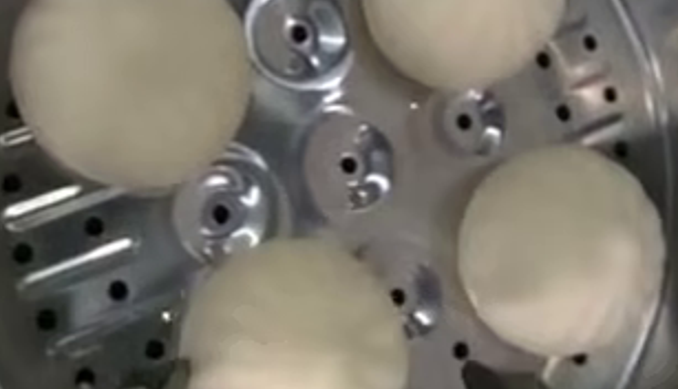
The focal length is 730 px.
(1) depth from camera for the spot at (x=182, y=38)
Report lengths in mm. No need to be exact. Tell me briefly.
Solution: Depth: 216 millimetres.
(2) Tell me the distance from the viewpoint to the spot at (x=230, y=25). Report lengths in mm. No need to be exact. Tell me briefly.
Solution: Roughly 228 millimetres.
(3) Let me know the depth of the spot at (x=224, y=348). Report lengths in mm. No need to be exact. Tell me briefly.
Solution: Roughly 233 millimetres.
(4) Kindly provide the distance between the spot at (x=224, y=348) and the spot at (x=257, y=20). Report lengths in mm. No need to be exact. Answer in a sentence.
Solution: They're about 116 millimetres apart.
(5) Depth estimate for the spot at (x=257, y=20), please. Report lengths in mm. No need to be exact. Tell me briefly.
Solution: Estimated at 263 millimetres.
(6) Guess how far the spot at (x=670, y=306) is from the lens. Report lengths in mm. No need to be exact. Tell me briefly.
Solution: Looks like 287 millimetres.
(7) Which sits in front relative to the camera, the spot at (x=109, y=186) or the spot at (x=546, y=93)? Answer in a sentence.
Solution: The spot at (x=109, y=186) is nearer the lens.
